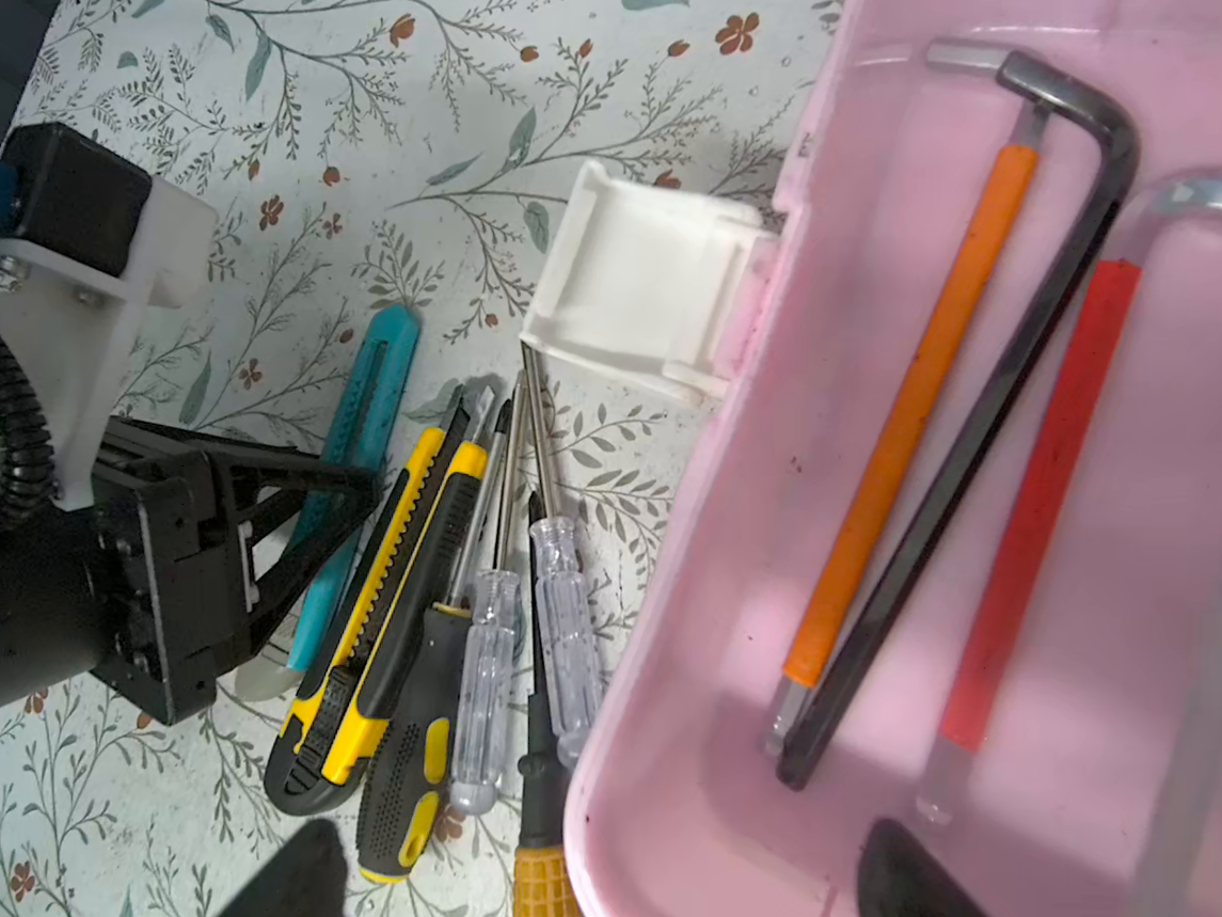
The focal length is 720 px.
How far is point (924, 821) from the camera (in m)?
0.191
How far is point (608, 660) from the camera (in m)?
0.240
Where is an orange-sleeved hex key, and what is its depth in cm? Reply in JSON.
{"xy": [842, 576], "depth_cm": 20.5}
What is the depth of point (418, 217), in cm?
31.7
